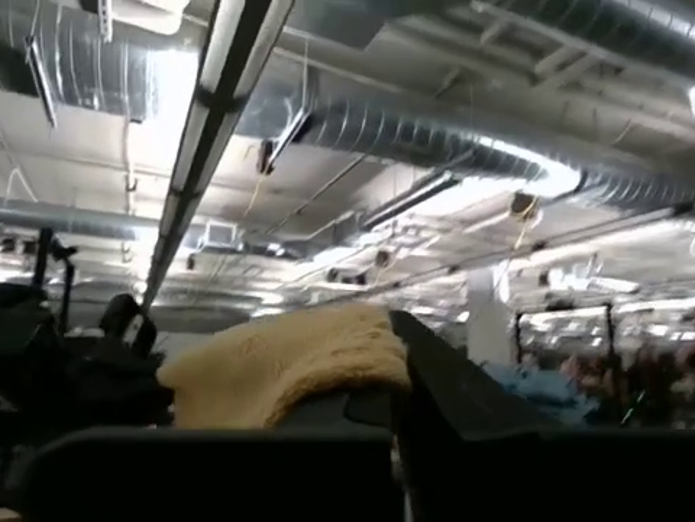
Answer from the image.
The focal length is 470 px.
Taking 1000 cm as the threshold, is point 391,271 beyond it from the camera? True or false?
false
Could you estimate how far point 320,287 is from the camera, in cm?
565.8 cm
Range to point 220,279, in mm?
5378 mm
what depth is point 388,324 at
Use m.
0.098 m
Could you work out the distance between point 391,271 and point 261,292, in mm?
1555 mm
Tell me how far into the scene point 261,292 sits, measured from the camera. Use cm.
551.0 cm
